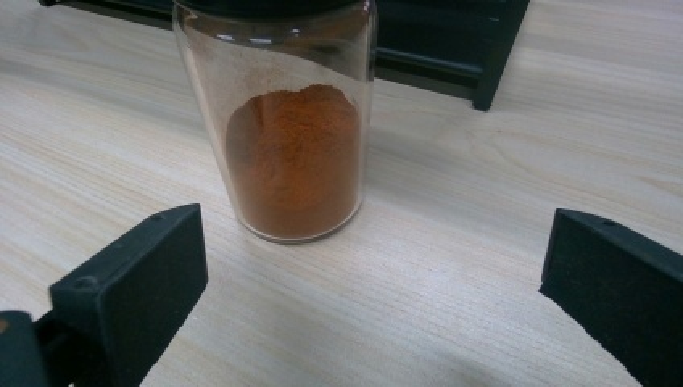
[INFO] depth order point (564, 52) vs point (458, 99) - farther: point (564, 52)
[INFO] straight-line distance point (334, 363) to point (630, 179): 20.6 cm
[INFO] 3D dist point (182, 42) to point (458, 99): 20.7 cm
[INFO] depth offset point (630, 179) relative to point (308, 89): 8.6 cm
